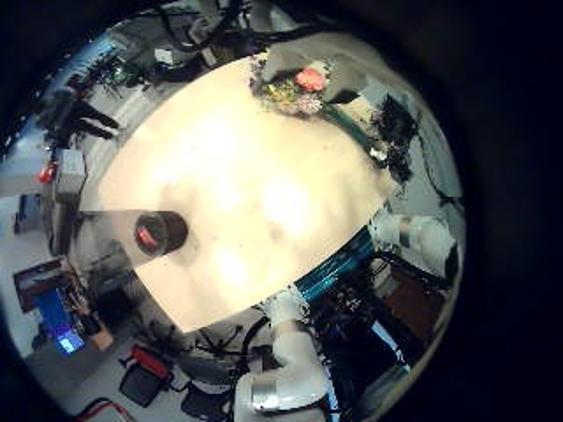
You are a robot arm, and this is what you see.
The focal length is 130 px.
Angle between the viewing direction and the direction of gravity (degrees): 13°
